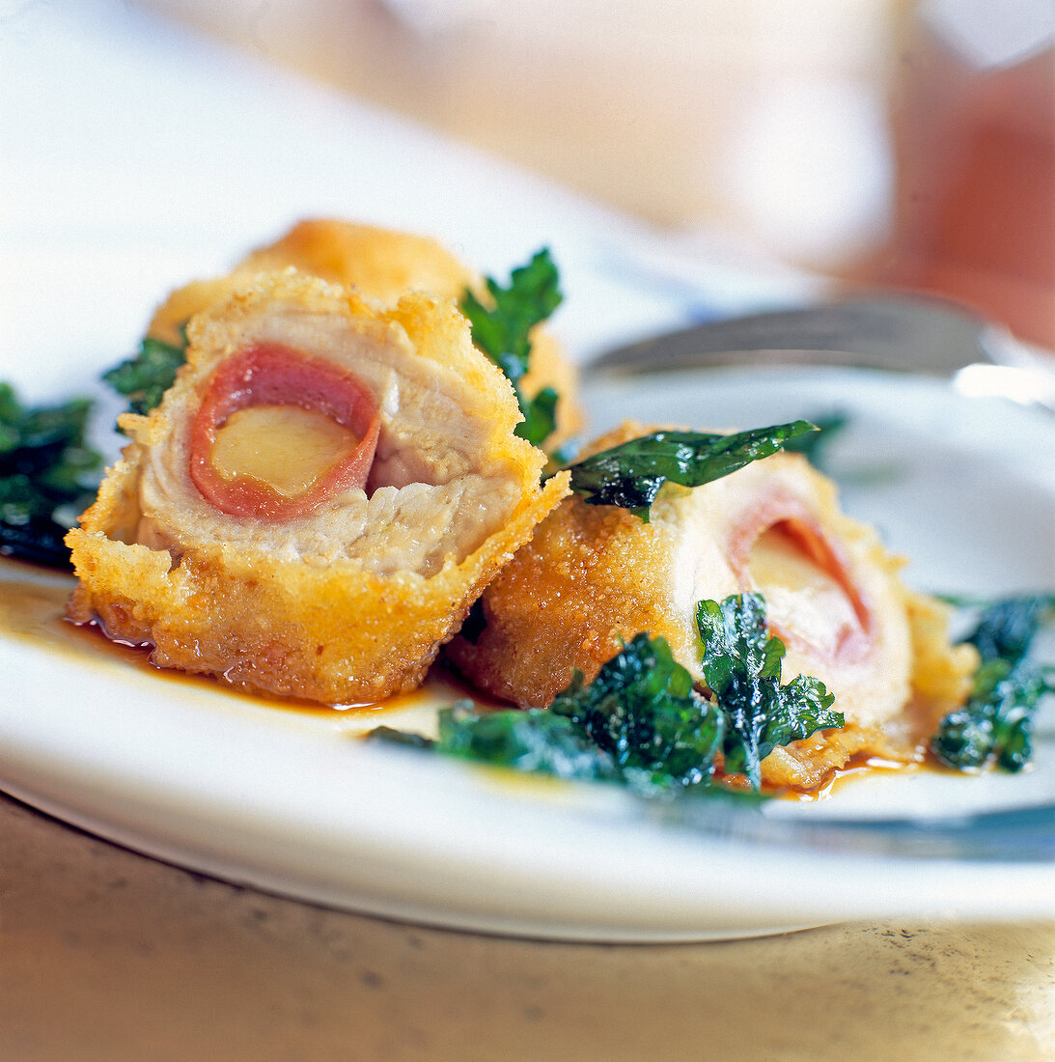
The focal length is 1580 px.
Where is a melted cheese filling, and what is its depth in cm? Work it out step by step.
Location: (280, 447)
Edge pixels: (212, 448), (358, 443)
Size in the image = √((358 - 212)² + (448 - 443)²) = 146 px
Physical size ≈ 1.6 cm
Depth = focal length · physical size / size in the image = 1580 · 1.6 / 146 = 17.3 cm
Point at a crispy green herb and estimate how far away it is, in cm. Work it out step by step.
Location: (655, 712)
Edge pixels: (372, 735), (820, 684)
Size in the image = √((820 - 372)² + (735 - 684)²) = 451 px
Physical size ≈ 4.4 cm
Depth = focal length · physical size / size in the image = 1580 · 4.4 / 451 = 15.4 cm
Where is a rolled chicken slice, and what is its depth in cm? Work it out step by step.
Location: (720, 561)
Edge pixels: (503, 573), (970, 650)
Size in the image = √((970 - 503)² + (650 - 573)²) = 473 px
Physical size ≈ 5.3 cm
Depth = focal length · physical size / size in the image = 1580 · 5.3 / 473 = 17.7 cm
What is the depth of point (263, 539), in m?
0.165
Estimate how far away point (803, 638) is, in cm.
18.0
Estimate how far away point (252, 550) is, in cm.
16.4
